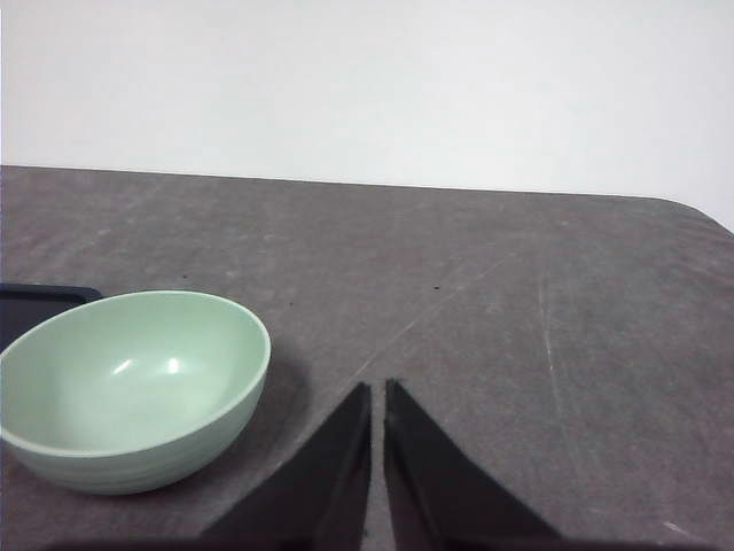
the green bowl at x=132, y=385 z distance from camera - 33.6 centimetres
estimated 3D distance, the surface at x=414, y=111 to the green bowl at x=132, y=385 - 49.5 centimetres
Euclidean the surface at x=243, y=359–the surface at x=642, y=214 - 58.3 centimetres
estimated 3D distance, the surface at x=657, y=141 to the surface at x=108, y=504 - 73.7 centimetres
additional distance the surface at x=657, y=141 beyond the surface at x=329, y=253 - 17.8 centimetres
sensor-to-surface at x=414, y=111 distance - 68.3 centimetres
